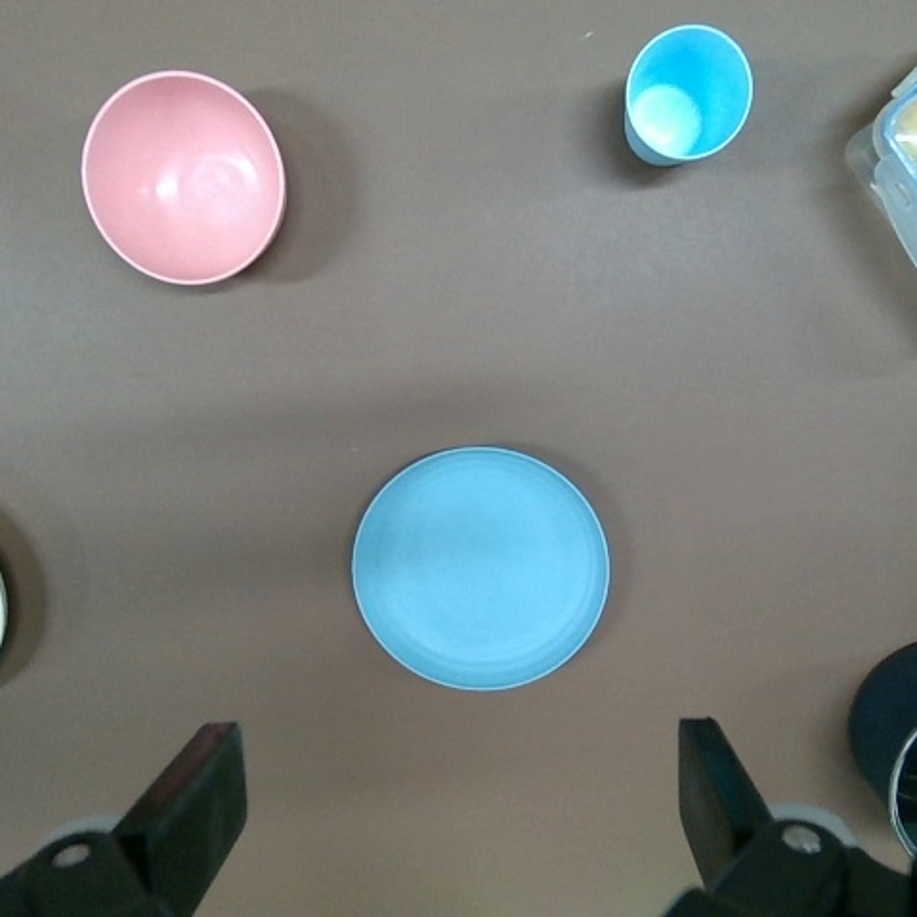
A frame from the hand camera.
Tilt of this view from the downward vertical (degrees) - 12 deg
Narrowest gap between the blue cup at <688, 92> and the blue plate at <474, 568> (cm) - 22.5 centimeters
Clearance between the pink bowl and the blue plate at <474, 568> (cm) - 18.8 centimeters
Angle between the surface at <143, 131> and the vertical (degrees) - 45 deg
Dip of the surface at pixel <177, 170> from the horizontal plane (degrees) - 21 deg
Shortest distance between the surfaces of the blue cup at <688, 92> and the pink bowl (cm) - 23.4 centimeters
